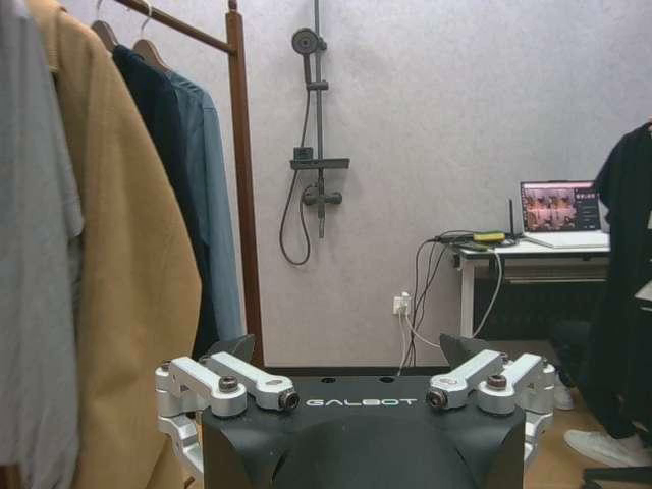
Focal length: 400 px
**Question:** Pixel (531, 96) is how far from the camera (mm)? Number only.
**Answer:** 1855

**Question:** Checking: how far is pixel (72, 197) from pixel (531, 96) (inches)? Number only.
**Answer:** 77.3

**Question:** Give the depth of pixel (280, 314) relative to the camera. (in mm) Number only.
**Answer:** 2080

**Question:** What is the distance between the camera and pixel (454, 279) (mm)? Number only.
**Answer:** 1991

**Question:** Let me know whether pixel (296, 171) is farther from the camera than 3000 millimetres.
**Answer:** no

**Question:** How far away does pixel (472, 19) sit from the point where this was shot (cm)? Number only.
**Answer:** 182.3

